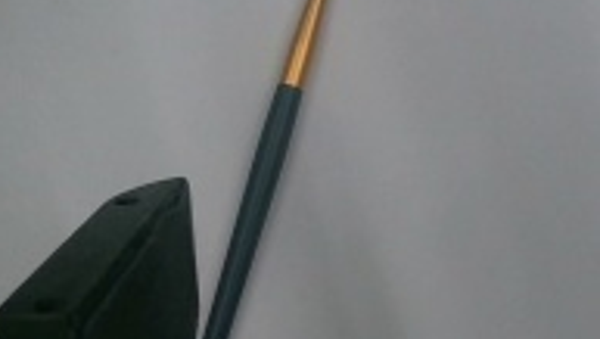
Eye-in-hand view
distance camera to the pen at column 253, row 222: 0.184 m
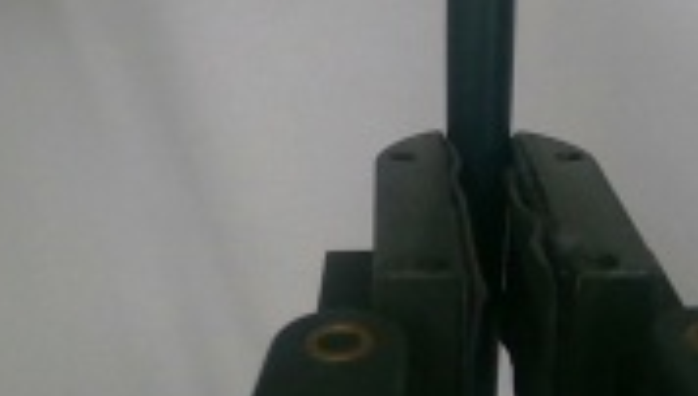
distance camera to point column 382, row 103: 0.218 m
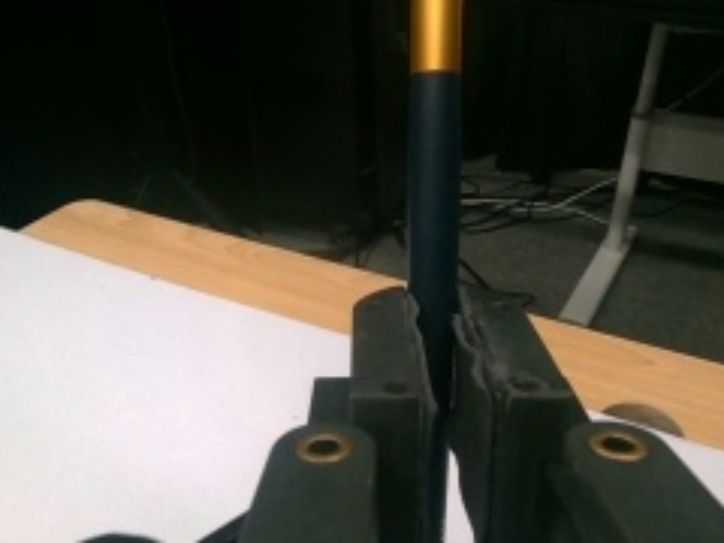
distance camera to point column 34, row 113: 1.127 m
